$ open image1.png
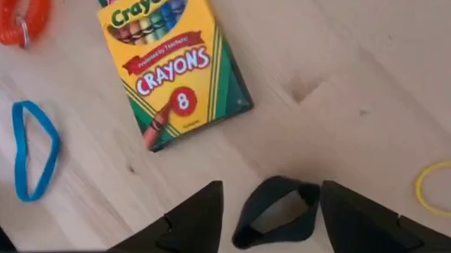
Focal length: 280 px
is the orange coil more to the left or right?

left

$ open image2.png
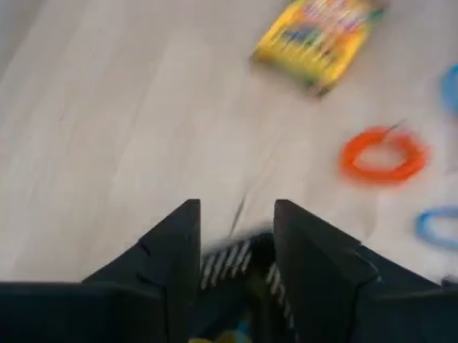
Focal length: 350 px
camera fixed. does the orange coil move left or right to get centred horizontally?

left

